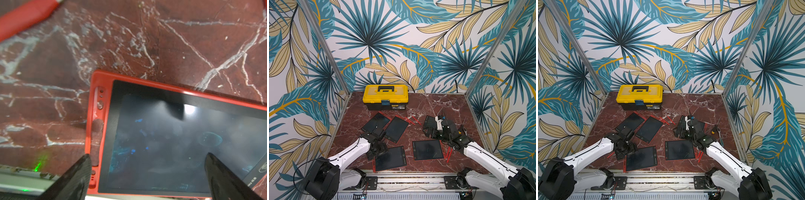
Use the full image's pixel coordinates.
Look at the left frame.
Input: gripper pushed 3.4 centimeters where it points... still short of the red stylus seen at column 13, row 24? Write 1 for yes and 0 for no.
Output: 0
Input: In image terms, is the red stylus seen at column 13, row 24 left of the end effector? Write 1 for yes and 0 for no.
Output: 1
